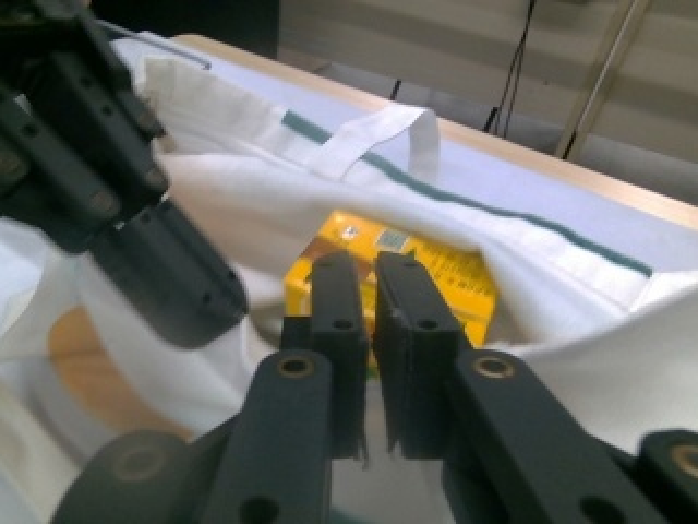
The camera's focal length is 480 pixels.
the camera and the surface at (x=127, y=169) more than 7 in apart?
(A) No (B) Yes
A

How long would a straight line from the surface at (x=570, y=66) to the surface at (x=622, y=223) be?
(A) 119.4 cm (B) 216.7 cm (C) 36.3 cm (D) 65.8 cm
A

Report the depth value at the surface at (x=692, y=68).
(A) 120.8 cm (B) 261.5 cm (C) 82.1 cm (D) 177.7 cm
A

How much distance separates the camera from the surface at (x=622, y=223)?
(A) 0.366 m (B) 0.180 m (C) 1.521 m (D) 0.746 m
A

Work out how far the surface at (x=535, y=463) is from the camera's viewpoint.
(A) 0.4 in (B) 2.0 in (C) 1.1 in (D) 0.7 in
B

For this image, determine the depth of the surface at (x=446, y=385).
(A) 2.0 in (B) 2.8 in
B

